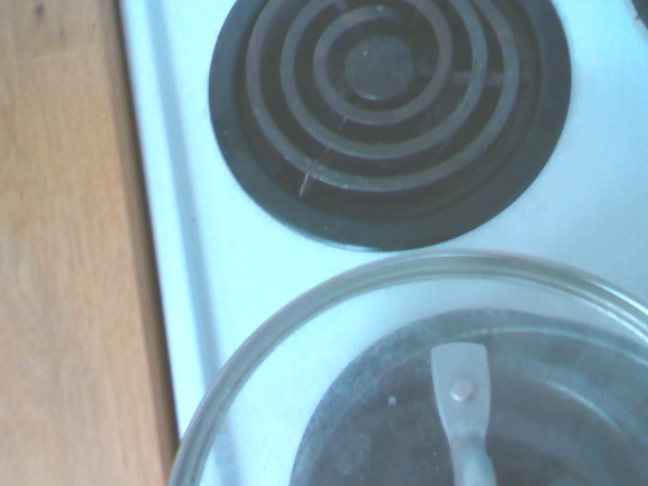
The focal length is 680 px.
Distance of the spot at pixel (63,110) from the lens? In millimeters, please. Digits only.
360
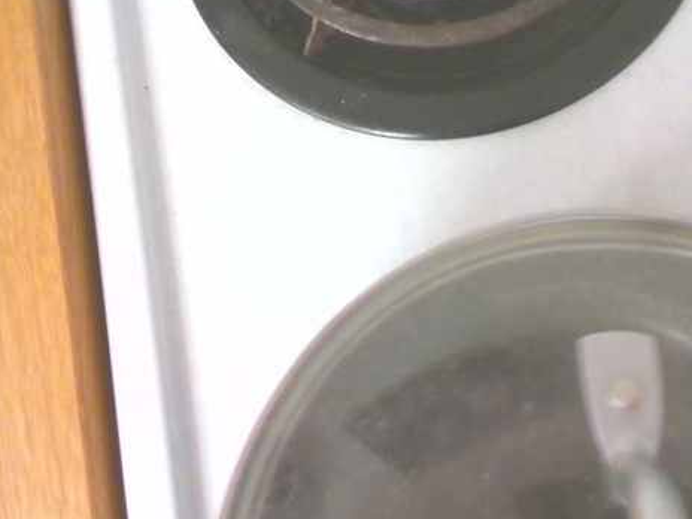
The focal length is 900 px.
Distance of the spot at pixel (475,188) from the lens? In millimeters, please. Digits only.
288
